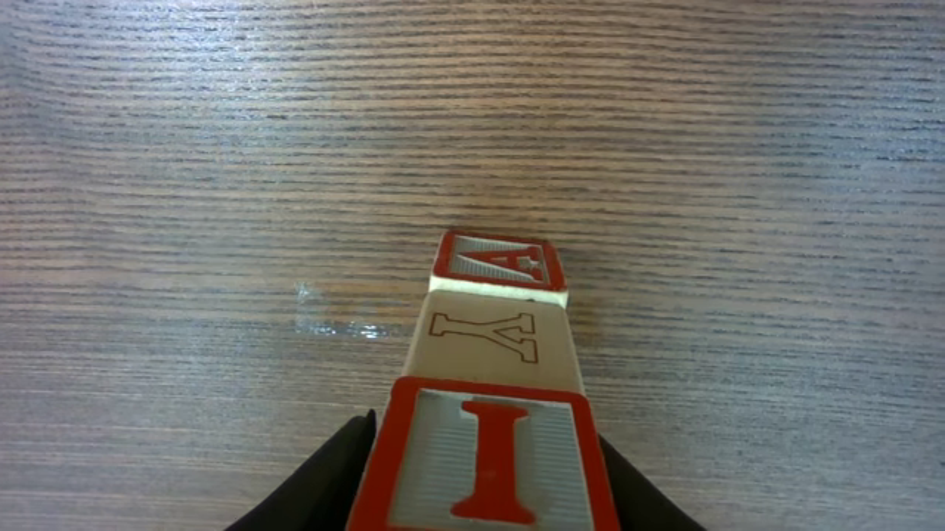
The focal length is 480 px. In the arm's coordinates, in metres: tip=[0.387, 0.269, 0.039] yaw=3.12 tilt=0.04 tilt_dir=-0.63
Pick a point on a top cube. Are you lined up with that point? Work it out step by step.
Top cube: at (496, 450)
Spot straight below the gripper: (474, 316)
Offset right in the picture ≈ 0.005 m
Offset up in the picture ≈ 0.019 m, ignoring height (the point only appears below the landing spot because of the viewpoint)
Picture right, in the arm's axes = (cos(yaw), sin(yaw)) = (cos(3.12), sin(3.12)) = (-1.000, 0.022)
Picture up, in the arm's axes = (-sin(yaw), cos(yaw)) = (-0.022, -1.000)
Move = offset right × picture right + offset up × picture up = 0.005 × (-1.000, 0.022) + 0.019 × (-0.022, -1.000) = (-0.005, -0.019) m
New position = tip + move = (0.387, 0.269) + (-0.005, -0.019) = (0.382, 0.250) m
Distance to move = √((-0.005)² + (-0.019)²) = 0.01965 m
Lined up (within 0.02 m)? 0.01965 < 0.02, so yes
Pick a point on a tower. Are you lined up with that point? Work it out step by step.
Tower: at (482, 339)
Spot straight below the gripper: (474, 316)
Offset right in the picture ≈ 0.003 m
Offset up in the picture ≈ 0.022 m, ignoring height (the point only appears below the landing spot because of the viewpoint)
Picture right, in the arm's axes = (cos(yaw), sin(yaw)) = (cos(3.12), sin(3.12)) = (-1.000, 0.022)
Picture up, in the arm's axes = (-sin(yaw), cos(yaw)) = (-0.022, -1.000)
Move = offset right × picture right + offset up × picture up = 0.003 × (-1.000, 0.022) + 0.022 × (-0.022, -1.000) = (-0.003, -0.022) m
New position = tip + move = (0.387, 0.269) + (-0.003, -0.022) = (0.384, 0.247) m
Distance to move = √((-0.003)² + (-0.022)²) = 0.022 m
Lined up (within 0.02 m)? 0.022 ≥ 0.02, so no
